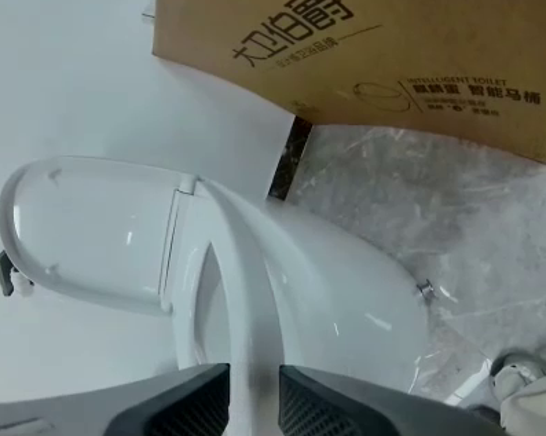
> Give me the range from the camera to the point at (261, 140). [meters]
0.806 meters
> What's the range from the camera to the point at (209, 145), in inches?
28.4 inches
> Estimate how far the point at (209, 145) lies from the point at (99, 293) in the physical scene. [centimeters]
58.8 centimeters
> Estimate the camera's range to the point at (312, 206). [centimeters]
77.8 centimeters
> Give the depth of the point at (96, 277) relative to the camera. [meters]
0.431 meters
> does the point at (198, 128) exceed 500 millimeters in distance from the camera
yep
